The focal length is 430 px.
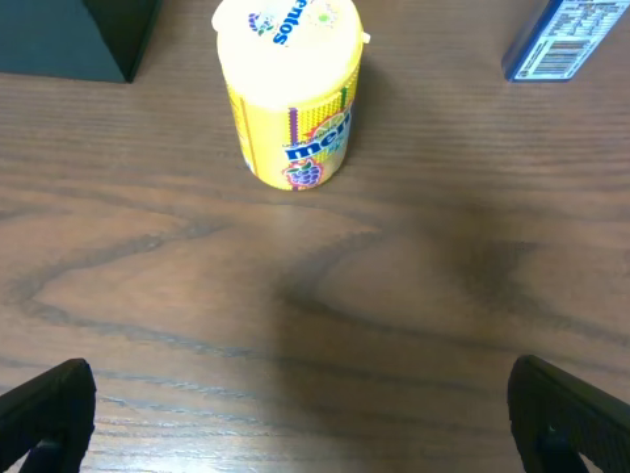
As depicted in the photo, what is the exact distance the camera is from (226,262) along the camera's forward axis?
0.706ft

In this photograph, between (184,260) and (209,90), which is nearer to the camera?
(184,260)

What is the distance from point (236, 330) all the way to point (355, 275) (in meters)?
0.06

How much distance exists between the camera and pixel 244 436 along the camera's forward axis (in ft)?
0.61

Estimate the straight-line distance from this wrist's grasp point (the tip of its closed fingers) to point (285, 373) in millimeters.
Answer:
105

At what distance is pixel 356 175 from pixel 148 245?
0.383ft

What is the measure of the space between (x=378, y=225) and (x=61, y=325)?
16.6cm

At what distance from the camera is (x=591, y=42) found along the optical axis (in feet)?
0.76

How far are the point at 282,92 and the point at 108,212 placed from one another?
0.13 meters

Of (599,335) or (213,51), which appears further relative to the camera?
(213,51)

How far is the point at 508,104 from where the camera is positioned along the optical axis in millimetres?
254

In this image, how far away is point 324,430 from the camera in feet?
0.61

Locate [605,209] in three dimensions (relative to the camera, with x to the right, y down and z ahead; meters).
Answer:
(0.152, -0.014, 0.229)

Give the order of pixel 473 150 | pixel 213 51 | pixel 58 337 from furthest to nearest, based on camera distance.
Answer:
pixel 213 51
pixel 473 150
pixel 58 337

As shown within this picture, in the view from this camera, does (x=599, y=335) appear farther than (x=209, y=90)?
No

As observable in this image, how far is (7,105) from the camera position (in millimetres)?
250

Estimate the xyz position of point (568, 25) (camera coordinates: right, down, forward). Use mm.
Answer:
(128, -107, 220)

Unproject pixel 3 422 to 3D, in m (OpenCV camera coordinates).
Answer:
(-0.052, 0.031, 0.068)

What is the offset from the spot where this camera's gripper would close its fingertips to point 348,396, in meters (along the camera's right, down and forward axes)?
(0.020, 0.037, 0.098)

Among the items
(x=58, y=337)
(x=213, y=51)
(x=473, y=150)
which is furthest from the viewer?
(x=213, y=51)

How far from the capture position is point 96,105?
0.25 metres

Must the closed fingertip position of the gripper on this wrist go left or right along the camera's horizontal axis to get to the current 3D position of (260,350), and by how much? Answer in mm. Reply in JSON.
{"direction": "left", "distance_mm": 21}

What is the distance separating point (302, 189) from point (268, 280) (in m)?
0.05

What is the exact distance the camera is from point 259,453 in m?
0.18

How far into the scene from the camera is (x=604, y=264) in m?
0.22

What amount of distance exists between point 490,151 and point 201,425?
0.674 feet

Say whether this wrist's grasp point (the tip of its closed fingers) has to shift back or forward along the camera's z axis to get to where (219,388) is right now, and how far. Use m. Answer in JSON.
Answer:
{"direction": "forward", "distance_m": 0.098}
